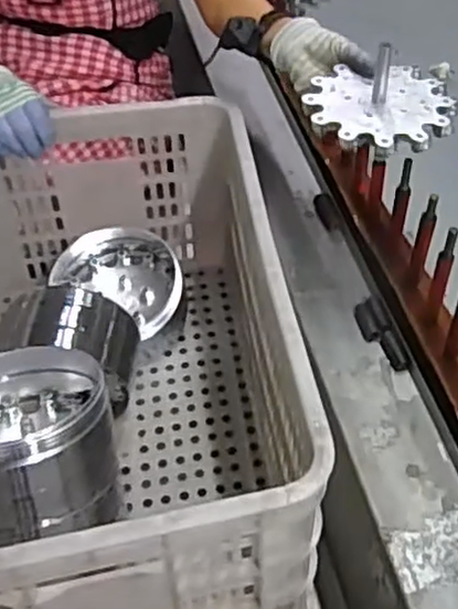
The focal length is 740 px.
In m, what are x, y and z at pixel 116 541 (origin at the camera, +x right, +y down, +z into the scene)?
(-0.072, 0.154, 0.533)

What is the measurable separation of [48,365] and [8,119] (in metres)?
0.291

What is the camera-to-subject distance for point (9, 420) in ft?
2.616

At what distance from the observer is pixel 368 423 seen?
27.88 inches

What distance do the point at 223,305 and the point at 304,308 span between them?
0.233 metres

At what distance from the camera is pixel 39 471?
27.34 inches

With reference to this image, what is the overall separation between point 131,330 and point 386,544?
0.380 meters

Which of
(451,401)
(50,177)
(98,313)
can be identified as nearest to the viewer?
(451,401)

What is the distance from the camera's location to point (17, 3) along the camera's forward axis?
1063 millimetres

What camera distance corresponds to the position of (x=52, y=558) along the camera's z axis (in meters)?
0.535

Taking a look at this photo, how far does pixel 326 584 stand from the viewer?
78.9 cm

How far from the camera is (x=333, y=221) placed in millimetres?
886

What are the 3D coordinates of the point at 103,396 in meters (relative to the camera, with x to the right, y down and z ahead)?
(-0.114, 0.081, 0.719)

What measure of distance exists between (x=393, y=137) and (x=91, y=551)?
1.398ft

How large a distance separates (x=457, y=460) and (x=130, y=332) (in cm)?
38.7

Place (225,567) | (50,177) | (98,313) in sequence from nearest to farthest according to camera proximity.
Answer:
1. (225,567)
2. (98,313)
3. (50,177)

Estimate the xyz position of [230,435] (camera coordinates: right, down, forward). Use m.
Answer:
(0.004, 0.147, 0.890)

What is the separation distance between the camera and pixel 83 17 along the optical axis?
1065 mm

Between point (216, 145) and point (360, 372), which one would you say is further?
point (216, 145)

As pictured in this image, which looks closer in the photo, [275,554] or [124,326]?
[275,554]

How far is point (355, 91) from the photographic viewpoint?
2.385ft

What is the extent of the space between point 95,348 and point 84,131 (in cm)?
25.7

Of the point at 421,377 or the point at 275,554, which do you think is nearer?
the point at 275,554
